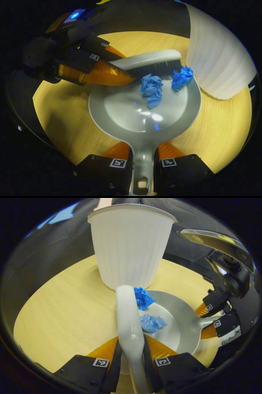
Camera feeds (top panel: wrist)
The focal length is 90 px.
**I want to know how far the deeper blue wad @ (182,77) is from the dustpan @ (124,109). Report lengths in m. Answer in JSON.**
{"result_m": 0.134}

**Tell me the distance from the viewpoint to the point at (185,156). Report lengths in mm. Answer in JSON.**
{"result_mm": 61}

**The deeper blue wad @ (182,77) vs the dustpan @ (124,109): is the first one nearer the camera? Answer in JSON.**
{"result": true}

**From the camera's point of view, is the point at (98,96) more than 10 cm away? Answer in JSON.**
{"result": true}

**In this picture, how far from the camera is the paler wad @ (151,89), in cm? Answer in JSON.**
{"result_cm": 15.0}

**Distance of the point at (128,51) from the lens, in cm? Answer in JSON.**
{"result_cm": 29.4}

